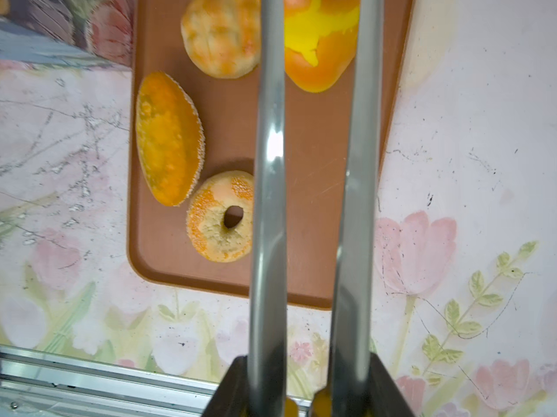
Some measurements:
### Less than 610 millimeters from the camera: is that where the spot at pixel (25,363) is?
Yes.

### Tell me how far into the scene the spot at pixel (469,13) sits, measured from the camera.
Depth: 282 millimeters.

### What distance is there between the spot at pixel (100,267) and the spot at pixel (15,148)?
The distance is about 153 millimeters.

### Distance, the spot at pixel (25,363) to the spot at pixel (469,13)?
I get 654 millimeters.

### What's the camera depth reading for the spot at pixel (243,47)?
I'd say 267 millimeters.

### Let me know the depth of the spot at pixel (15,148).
Approximately 351 millimeters.

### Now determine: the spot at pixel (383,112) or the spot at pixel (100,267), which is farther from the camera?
It would be the spot at pixel (100,267).

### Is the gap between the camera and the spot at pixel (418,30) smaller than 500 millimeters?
Yes.

